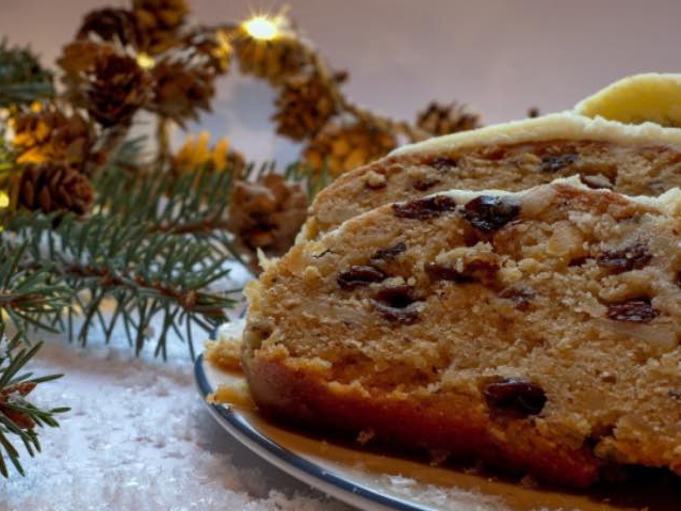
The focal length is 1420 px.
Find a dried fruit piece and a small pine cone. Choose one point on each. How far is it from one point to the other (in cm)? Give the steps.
Dried fruit piece: pixel (515, 397), depth ≈ 26.1 cm
Small pine cone: pixel (266, 216), depth ≈ 38.0 cm
Difference in the image plane ≈ 6.0 cm
Depth difference = 38.0 − 26.1 = 11.9 cm
Straight-line distance = √(difference in the image plane² + depth difference²) = √(6.0² + 11.9²) = 13.3 cm
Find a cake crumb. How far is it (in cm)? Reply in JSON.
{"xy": [232, 396], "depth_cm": 28.9}
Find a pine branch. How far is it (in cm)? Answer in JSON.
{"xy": [123, 275], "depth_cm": 34.2}
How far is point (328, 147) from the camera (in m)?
0.50
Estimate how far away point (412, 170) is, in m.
0.31
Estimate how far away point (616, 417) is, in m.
0.25
